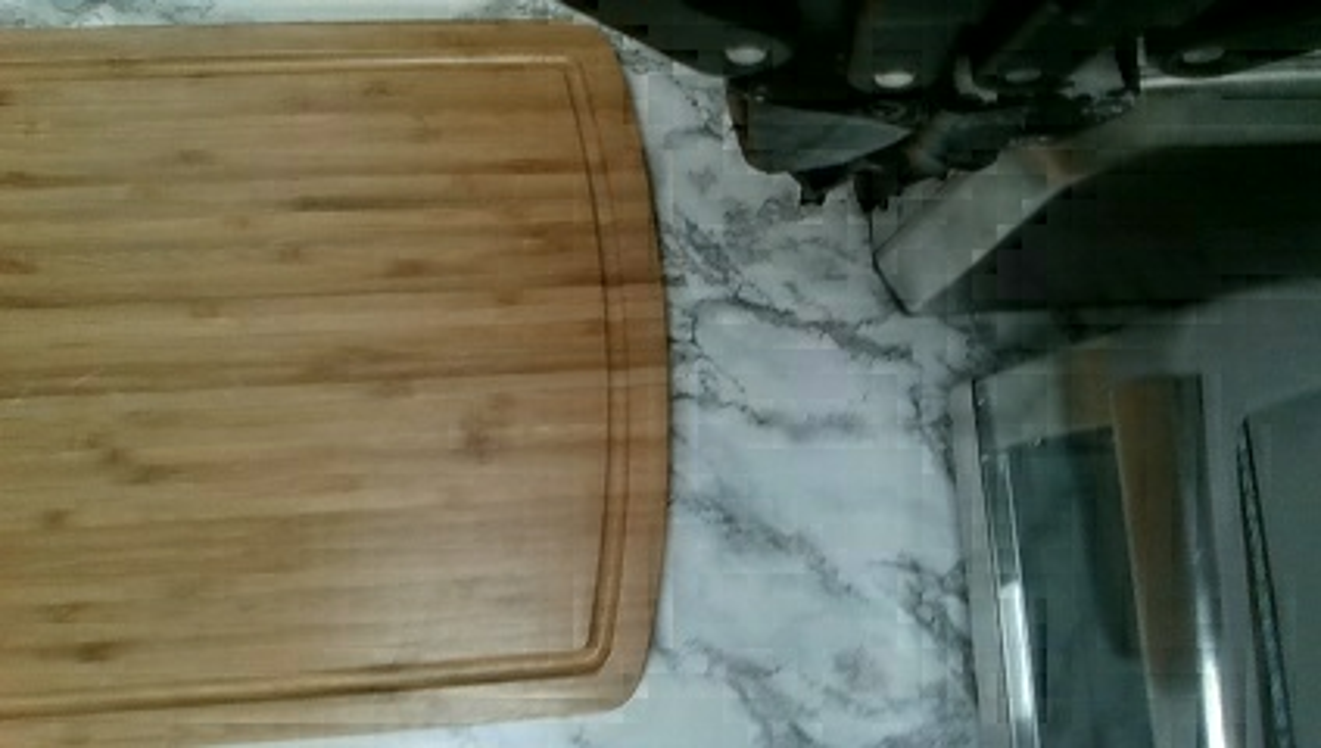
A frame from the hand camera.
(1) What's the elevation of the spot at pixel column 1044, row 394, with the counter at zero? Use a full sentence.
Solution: Relative to the counter, the height of the spot at pixel column 1044, row 394 is 0.102 metres.
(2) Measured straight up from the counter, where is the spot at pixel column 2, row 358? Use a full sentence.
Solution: The spot at pixel column 2, row 358 is 0.016 metres above the counter.
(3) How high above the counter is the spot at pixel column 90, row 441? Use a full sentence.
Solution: The spot at pixel column 90, row 441 is 0.017 metres above the counter.
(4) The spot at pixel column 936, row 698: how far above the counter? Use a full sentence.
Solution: The spot at pixel column 936, row 698 is 0.000 metres above the counter.
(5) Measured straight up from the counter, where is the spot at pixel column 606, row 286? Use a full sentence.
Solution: The spot at pixel column 606, row 286 is 0.016 metres above the counter.
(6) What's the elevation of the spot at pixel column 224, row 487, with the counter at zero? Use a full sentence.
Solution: Relative to the counter, the height of the spot at pixel column 224, row 487 is 0.018 metres.
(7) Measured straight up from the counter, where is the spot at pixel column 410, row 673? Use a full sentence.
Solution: Relative to the counter, the height of the spot at pixel column 410, row 673 is 0.017 metres.
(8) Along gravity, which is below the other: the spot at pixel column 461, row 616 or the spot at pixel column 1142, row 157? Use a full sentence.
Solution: Of the spot at pixel column 461, row 616 and the spot at pixel column 1142, row 157, the spot at pixel column 461, row 616 is lower.
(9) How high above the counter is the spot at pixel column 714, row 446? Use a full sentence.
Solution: Measured up from the counter, the spot at pixel column 714, row 446 is at 0.000 metres.
